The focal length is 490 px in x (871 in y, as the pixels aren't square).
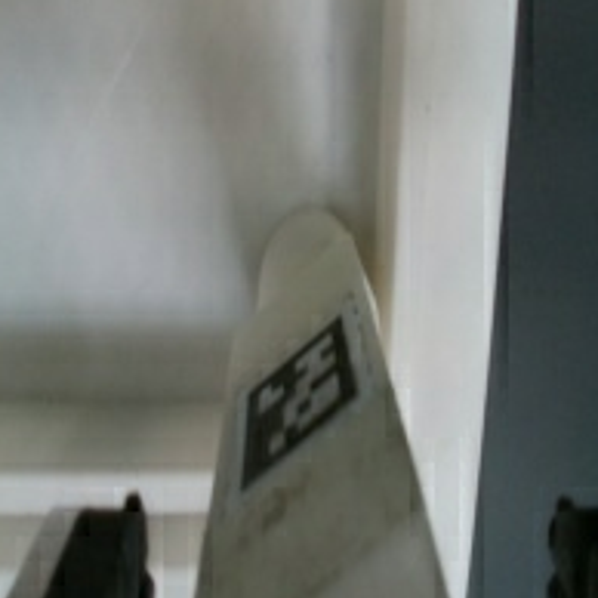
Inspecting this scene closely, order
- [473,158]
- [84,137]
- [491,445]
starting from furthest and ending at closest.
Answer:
1. [491,445]
2. [84,137]
3. [473,158]

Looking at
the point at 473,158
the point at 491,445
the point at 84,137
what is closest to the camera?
the point at 473,158

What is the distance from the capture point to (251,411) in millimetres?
94

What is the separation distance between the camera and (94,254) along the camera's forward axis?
0.468 feet

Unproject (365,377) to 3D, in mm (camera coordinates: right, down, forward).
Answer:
(11, 7, 79)

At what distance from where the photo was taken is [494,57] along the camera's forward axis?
0.368 feet

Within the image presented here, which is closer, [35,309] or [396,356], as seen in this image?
[396,356]

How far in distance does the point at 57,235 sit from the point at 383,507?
0.380ft

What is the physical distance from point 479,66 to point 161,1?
83 millimetres

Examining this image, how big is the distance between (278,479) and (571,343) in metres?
0.124

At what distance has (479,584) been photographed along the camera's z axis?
17.2 cm

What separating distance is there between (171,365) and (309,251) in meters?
0.047

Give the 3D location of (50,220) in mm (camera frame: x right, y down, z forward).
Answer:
(-70, -13, 140)

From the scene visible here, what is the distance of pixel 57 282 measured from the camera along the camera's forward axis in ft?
0.471

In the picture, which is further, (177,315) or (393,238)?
(177,315)

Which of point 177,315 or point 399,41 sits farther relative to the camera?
point 177,315

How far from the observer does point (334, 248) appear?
0.383 feet

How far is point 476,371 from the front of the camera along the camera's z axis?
0.126m

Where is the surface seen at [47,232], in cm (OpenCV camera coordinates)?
(-7.1, -1.1, 14.1)

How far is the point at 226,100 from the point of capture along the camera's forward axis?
0.448 ft

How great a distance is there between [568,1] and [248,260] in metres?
0.103

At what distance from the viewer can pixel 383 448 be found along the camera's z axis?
2.63 inches

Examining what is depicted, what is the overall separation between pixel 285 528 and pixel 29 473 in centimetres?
9.3
